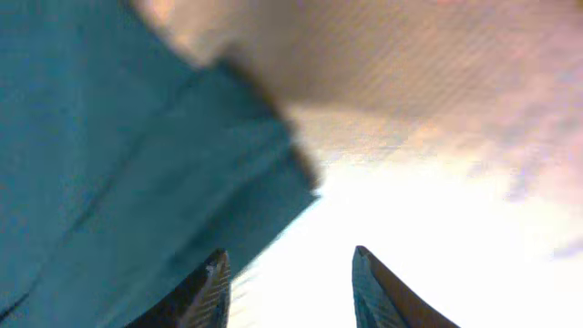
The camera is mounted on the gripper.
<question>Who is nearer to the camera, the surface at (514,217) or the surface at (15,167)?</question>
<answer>surface at (514,217)</answer>
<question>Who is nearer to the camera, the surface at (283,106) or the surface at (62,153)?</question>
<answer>surface at (283,106)</answer>
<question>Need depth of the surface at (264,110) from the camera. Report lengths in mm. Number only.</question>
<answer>172</answer>
